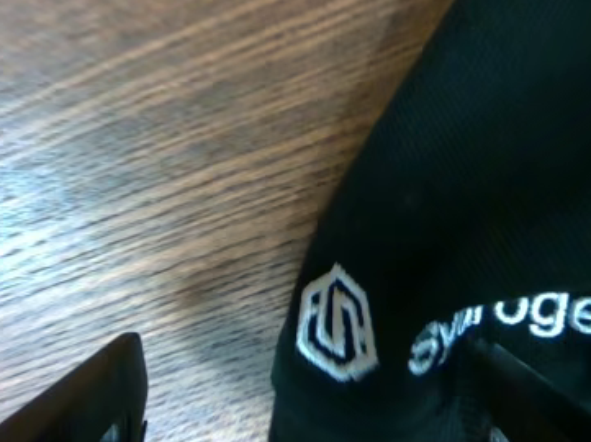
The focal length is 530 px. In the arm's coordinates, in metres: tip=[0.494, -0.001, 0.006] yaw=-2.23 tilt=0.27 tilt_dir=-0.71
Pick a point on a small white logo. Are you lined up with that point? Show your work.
Small white logo: at (334, 331)
Going straight down, the gripper lands at: (311, 360)
Offset right in the image ~ 0.004 m
Offset up in the image ~ 0.008 m
Image right, in the arm's axes = (cos(yaw), sin(yaw)) = (cos(-2.23), sin(-2.23)) = (-0.612, -0.790)
Image up, in the arm's axes = (-sin(yaw), cos(yaw)) = (0.790, -0.612)
Move = offset right * image right + offset up * image up = 0.004 * (-0.612, -0.790) + 0.008 * (0.790, -0.612) = (0.004, -0.008) m
New position = tip + move = (0.494, -0.001) + (0.004, -0.008) = (0.498, -0.009) m
Length of the move = sqrt(0.004**2 + (-0.008)**2) = 0.009 m
Lined up (within 0.02 m)? 0.009 < 0.02, so yes
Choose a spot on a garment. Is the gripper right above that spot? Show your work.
Garment: at (581, 221)
Going straight down, the gripper lands at: (311, 360)
Offset right in the image ~ 0.047 m
Offset up in the image ~ 0.025 m
Image right, in the arm's axes = (cos(yaw), sin(yaw)) = (cos(-2.23), sin(-2.23)) = (-0.612, -0.790)
Image up, in the arm's axes = (-sin(yaw), cos(yaw)) = (0.790, -0.612)
Move = offset right * image right + offset up * image up = 0.047 * (-0.612, -0.790) + 0.025 * (0.790, -0.612) = (-0.009, -0.052) m
New position = tip + move = (0.494, -0.001) + (-0.009, -0.052) = (0.485, -0.053) m
Length of the move = sqrt((-0.009)**2 + (-0.052)**2) = 0.053 m
Lined up (within 0.02 m)? 0.053 >= 0.02, so no
